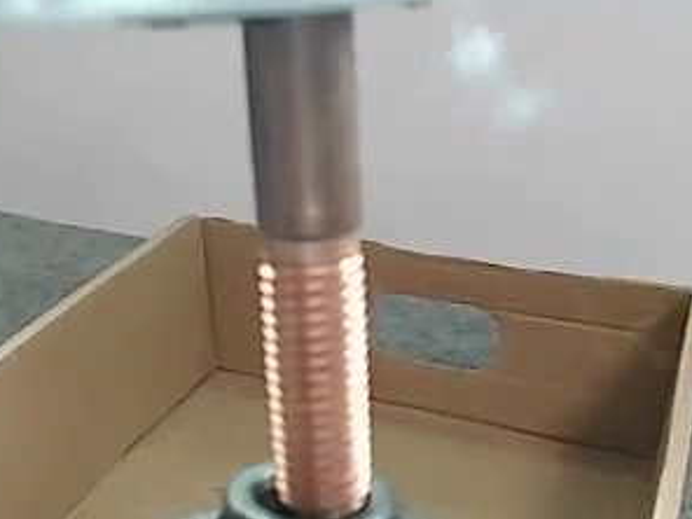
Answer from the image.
How far does the surface at (305, 99) lie from the point of view of this shot? Measure in centimetres. Number only.
Answer: 9.5
Depth reading at the surface at (104, 162)? Measure in centimetres. Number only.
Answer: 54.4
What depth would a depth sensor at the camera report for the surface at (36, 475)? Measure in centimetres. Number only.
Answer: 30.9
Could you check which is nearer to the camera, the surface at (508, 75) or the surface at (68, 73)?
Answer: surface at (508, 75)
Which one is closer to the lens, the surface at (538, 185) or the surface at (17, 412), in this image?
Answer: surface at (17, 412)
